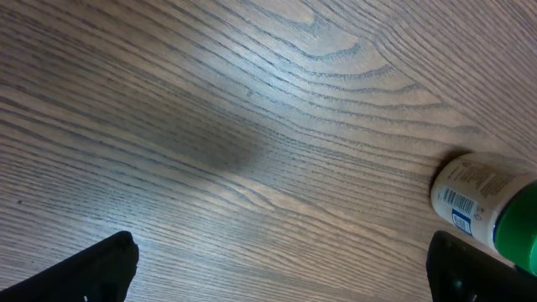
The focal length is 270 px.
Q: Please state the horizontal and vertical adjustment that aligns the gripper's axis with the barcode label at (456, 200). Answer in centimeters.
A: right: 15.4 / down: 6.2
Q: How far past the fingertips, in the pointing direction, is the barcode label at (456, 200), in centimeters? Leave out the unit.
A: 11.2
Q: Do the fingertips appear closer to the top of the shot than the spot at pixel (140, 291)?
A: yes
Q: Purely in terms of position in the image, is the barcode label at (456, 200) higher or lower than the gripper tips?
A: higher
